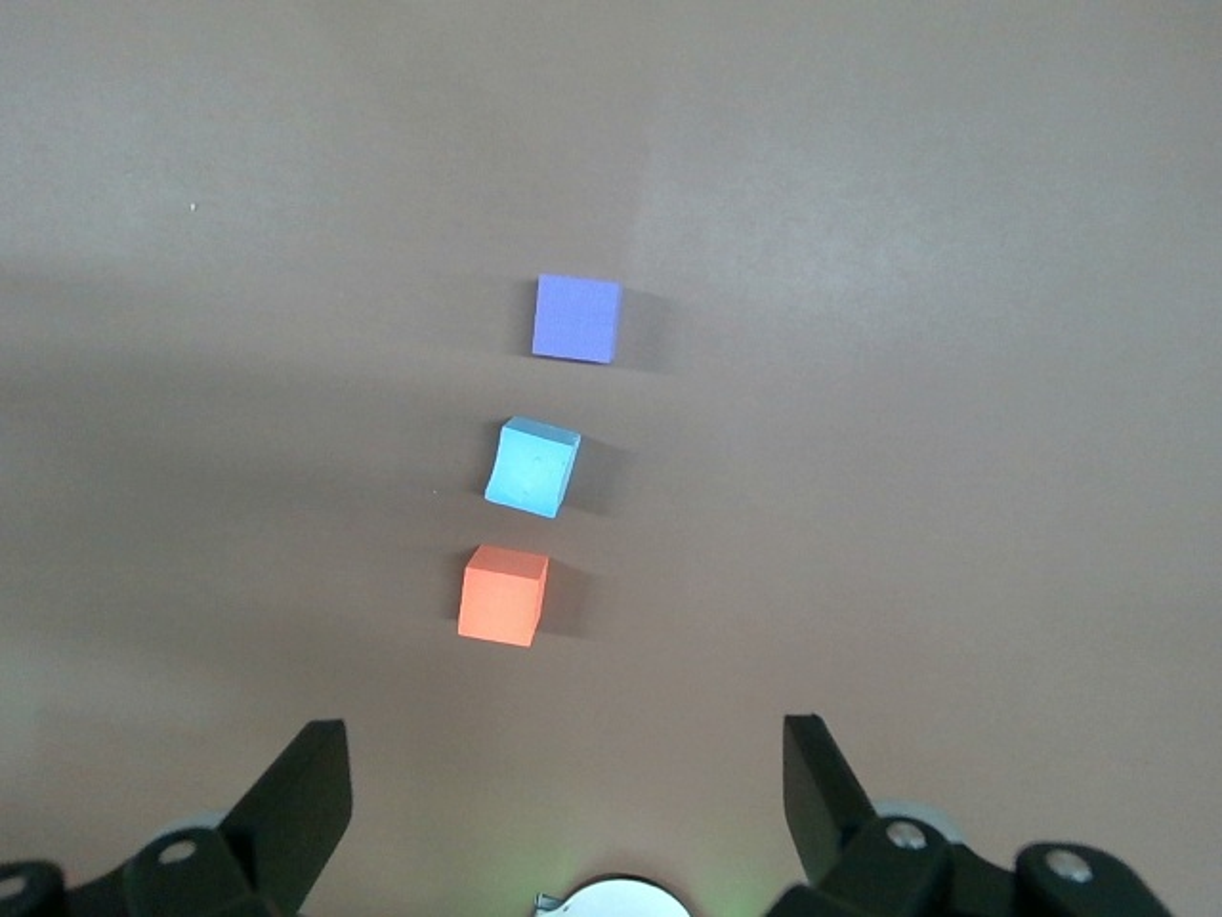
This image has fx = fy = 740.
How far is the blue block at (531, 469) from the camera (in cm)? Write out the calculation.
True size ≈ 6.9 cm
Edge pixels: (521, 508), (543, 425)
Size in the image = √((543 - 521)² + (508 - 425)²) = 86 px
Depth = focal length × true size / size in the image = 740 × 6.9 / 86 = 59.4 cm
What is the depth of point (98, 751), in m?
0.731
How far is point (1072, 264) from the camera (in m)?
0.575
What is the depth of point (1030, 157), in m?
0.561
